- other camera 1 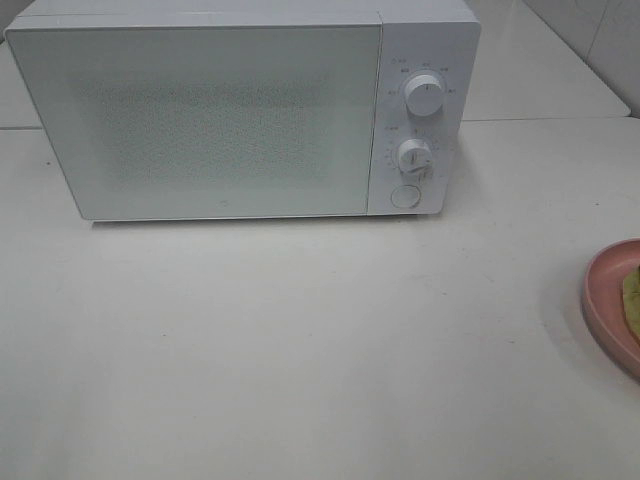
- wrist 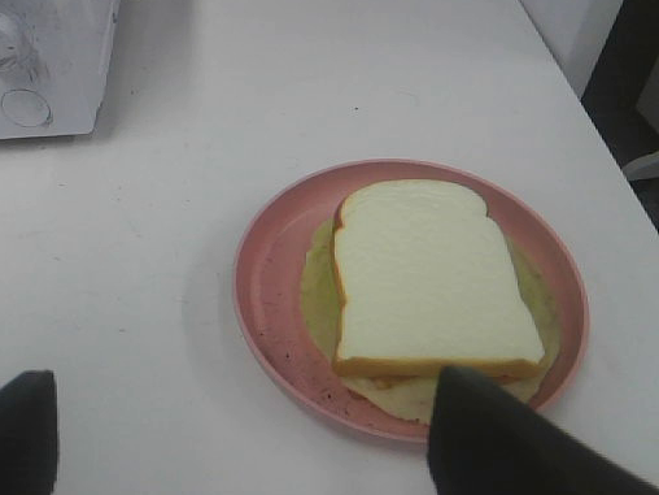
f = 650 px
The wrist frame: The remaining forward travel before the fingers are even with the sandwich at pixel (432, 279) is 24 centimetres.
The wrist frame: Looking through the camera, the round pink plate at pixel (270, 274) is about 43 centimetres away.
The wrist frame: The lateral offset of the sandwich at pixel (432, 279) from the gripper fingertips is 11 centimetres right.
